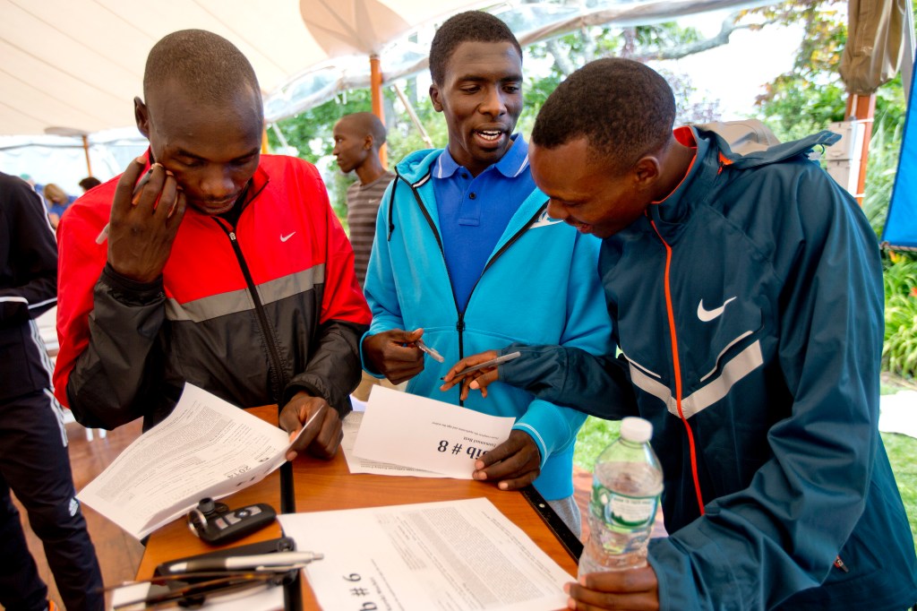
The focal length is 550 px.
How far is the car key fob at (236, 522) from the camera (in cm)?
86.1
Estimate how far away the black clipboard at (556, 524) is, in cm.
90.9
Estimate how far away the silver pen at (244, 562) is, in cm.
71.3
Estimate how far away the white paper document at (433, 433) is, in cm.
109.4
